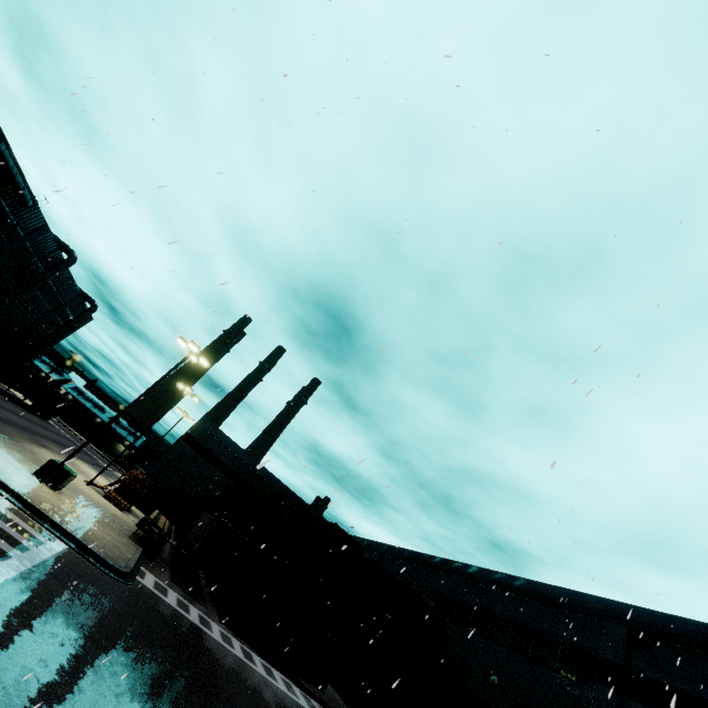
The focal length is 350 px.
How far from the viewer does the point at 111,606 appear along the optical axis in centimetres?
1136

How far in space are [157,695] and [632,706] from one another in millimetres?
17331

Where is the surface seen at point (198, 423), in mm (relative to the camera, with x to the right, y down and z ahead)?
(-18029, 8020, 41062)

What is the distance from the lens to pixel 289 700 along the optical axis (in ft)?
53.1

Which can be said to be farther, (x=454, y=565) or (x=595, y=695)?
(x=454, y=565)

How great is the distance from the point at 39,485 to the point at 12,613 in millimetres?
12217

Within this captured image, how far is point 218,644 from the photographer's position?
16.1 meters

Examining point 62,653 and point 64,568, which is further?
point 64,568

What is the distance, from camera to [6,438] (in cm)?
2078

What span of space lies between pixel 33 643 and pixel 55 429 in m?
60.3

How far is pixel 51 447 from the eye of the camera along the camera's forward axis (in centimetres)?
3344

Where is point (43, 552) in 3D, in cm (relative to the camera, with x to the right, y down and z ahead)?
(-993, 635, 1133)

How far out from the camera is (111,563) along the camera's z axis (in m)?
14.1

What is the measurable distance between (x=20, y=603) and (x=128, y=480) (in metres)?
25.2

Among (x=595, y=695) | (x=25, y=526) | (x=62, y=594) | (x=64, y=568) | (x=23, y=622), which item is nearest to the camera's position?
(x=23, y=622)

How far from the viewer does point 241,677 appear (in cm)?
1434

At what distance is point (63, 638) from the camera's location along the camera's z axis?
26.2 feet

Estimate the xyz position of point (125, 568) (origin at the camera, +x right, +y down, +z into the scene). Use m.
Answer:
(-9.61, 9.01, 14.90)

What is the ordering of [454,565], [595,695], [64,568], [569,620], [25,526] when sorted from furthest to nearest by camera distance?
1. [454,565]
2. [569,620]
3. [595,695]
4. [25,526]
5. [64,568]

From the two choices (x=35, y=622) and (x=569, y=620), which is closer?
(x=35, y=622)

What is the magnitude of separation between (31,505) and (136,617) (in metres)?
6.13

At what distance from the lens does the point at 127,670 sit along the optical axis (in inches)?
343

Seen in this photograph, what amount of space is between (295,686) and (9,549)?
17.2 metres
